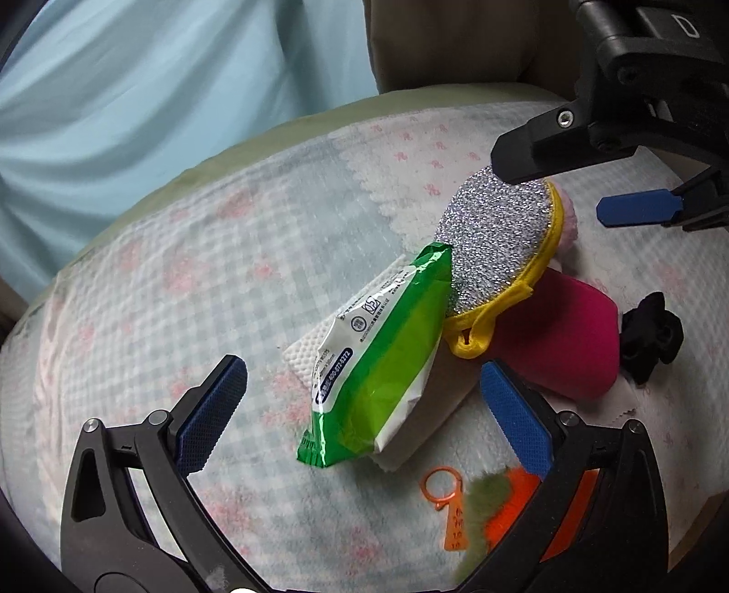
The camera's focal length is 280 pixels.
Which is nearer the right edge of the frame, the green wipes pack or the silver scrubber?
Answer: the silver scrubber
Does the green wipes pack sit sideways between the silver scrubber and the image's left edge?
Answer: yes
If a level laser beam moves downward across the image from its top, which of the silver scrubber or the green wipes pack does it cross first?
Answer: the silver scrubber
In a coordinate system for this image where y increases upward, would the silver scrubber get a higher y value than the green wipes pack?
Answer: yes
